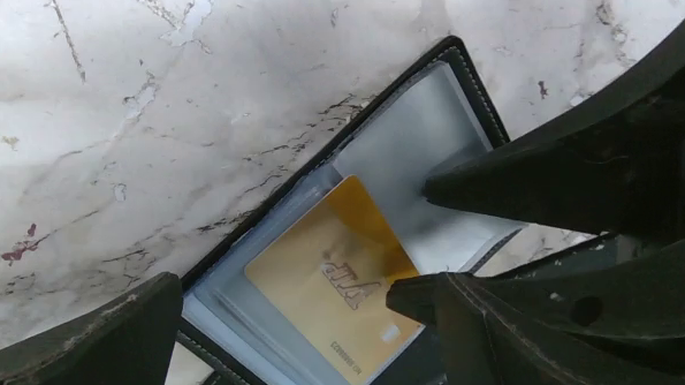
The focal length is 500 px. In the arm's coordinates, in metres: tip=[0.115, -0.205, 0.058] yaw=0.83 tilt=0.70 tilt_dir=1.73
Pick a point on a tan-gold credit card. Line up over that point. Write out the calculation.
Tan-gold credit card: at (324, 272)
Going straight down, the gripper lands at: (266, 242)
Offset right in the picture ≈ 0.023 m
Offset up in the picture ≈ -0.016 m
Picture right, in the arm's axes = (cos(yaw), sin(yaw)) = (cos(0.83), sin(0.83)) = (0.675, 0.738)
Picture up, in the arm's axes = (-sin(yaw), cos(yaw)) = (-0.738, 0.675)
Move = offset right · picture right + offset up · picture up = 0.023 · (0.675, 0.738) + (-0.016) · (-0.738, 0.675) = (0.027, 0.006) m
Target = tip + move = (0.115, -0.205) + (0.027, 0.006) = (0.142, -0.199) m
Length of the move = √(0.027² + 0.006²) = 0.028 m
Lined up already (within 0.02 m)? 0.028 ≥ 0.02, so no
